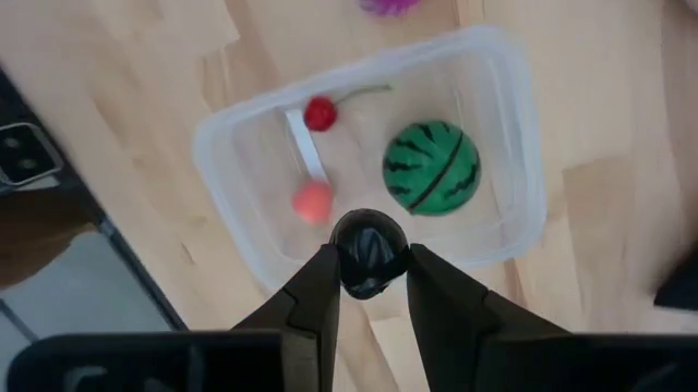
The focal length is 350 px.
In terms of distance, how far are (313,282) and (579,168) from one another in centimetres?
26.0

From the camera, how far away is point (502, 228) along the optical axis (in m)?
0.288

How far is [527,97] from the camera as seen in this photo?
243 mm

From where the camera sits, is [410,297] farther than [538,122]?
No

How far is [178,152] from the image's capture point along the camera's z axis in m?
0.288

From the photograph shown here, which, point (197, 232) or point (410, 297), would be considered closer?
point (410, 297)

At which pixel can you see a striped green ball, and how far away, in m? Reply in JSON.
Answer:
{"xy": [431, 167], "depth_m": 0.205}

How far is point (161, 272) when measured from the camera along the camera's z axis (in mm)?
344

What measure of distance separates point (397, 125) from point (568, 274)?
0.652ft

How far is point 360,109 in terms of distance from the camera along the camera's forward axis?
0.842ft

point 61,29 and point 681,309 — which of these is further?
point 681,309

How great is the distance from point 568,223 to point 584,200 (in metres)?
0.021

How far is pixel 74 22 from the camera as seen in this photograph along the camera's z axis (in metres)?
0.254

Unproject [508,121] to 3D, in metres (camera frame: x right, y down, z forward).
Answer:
(0.115, -0.055, 0.251)

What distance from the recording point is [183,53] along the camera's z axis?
0.835 ft

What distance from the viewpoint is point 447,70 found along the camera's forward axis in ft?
0.784

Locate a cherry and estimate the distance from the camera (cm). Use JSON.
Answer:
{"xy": [319, 112], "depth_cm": 24.1}

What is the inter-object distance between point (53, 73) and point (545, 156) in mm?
377

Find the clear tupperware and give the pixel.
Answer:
(496, 143)

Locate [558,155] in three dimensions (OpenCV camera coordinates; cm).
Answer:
(15.6, -3.2, 25.9)
